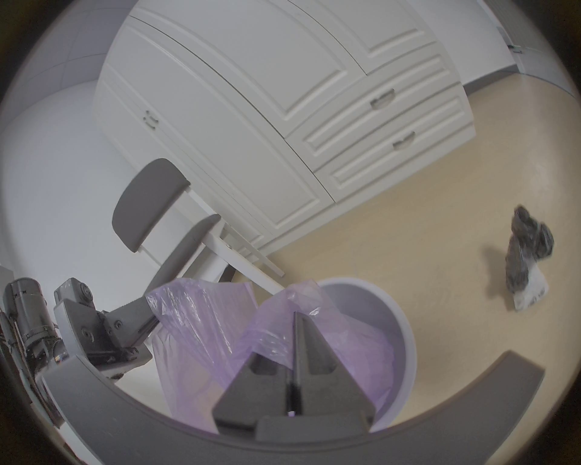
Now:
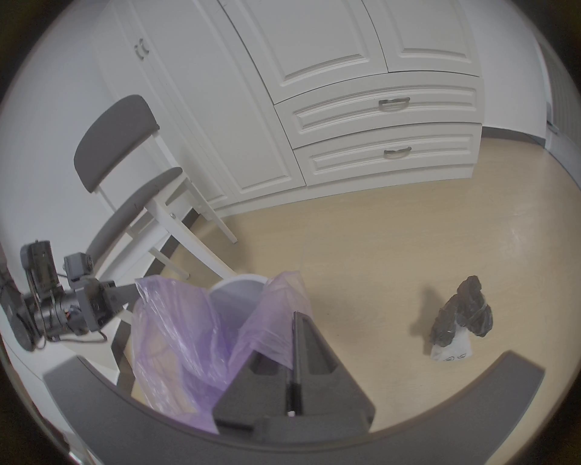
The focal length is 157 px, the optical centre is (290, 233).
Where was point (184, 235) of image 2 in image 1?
[243, 263]
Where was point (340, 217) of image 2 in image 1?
[378, 218]
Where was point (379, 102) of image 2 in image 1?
[371, 103]
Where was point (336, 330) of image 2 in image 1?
[415, 323]
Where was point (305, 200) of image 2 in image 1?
[338, 216]
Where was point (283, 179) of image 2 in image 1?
[312, 203]
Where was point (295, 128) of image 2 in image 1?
[309, 152]
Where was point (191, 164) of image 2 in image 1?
[224, 213]
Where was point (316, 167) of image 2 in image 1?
[339, 182]
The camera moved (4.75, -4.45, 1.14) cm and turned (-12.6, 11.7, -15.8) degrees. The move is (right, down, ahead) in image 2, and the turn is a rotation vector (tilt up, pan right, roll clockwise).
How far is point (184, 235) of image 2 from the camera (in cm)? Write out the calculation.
In image 1: (243, 263)
Lens distortion: too large to triangulate
Estimated depth ~ 27.3 cm
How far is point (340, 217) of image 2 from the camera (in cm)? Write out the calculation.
In image 1: (378, 218)
Lens distortion: too large to triangulate
Estimated depth ~ 60.8 cm
